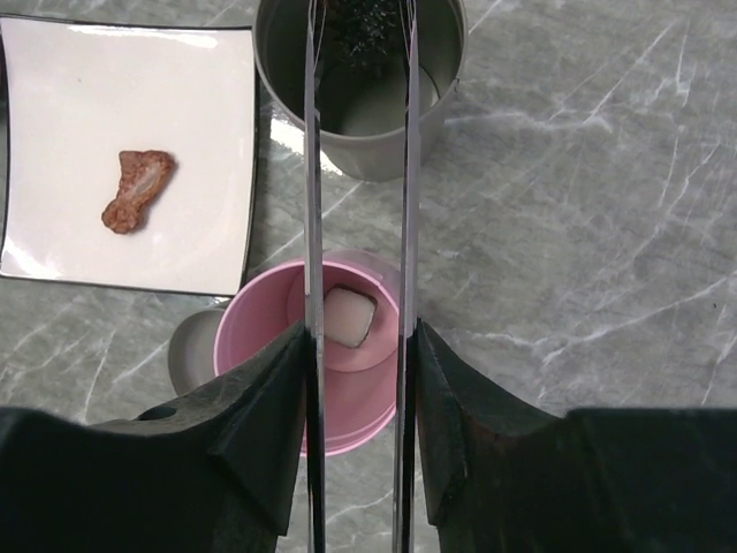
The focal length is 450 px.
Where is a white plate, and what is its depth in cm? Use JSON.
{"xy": [96, 91], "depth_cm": 37.6}
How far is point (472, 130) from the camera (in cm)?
37.1
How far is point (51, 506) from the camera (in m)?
0.037
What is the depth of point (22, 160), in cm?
38.1
